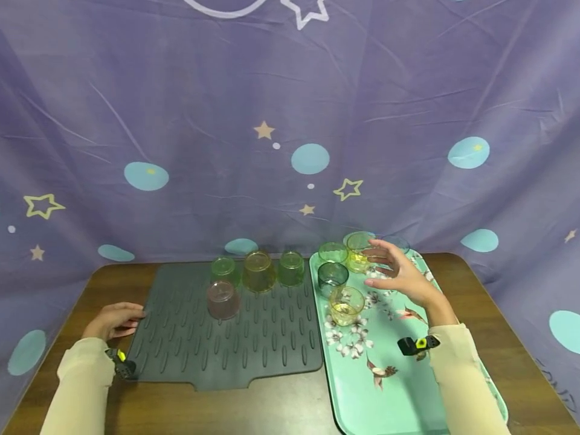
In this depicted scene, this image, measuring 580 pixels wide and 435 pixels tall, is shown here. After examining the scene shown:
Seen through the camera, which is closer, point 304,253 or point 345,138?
point 345,138

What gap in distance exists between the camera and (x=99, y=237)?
2.232 feet

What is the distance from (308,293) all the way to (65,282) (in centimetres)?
54.6

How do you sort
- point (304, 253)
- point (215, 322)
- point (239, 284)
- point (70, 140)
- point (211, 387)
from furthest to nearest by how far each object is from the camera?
point (304, 253)
point (239, 284)
point (215, 322)
point (211, 387)
point (70, 140)

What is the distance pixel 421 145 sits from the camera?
553 mm

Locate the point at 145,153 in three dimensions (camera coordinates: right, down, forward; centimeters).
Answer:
(-24.2, -11.9, 48.0)

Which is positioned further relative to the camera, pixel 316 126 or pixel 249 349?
pixel 249 349

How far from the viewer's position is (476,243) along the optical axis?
740 millimetres

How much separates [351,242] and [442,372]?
1.305 feet

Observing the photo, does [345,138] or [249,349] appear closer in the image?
[345,138]

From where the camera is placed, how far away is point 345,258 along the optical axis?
0.73m

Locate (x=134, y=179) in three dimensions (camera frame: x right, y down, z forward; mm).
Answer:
(-280, -75, 515)

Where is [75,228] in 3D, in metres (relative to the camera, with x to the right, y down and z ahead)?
(-0.469, 0.027, 0.628)

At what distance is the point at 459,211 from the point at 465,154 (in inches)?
6.63

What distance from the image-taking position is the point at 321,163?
0.55 meters

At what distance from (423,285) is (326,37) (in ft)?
1.48

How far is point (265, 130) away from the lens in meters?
0.50

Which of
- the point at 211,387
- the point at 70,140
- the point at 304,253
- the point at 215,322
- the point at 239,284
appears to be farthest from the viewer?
the point at 304,253

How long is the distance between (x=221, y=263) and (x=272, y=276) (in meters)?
0.13

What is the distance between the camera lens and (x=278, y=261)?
709 millimetres

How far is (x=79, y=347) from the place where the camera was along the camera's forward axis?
0.45 meters

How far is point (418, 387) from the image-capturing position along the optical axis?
55.0 centimetres

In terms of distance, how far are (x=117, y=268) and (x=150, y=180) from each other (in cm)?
41.7
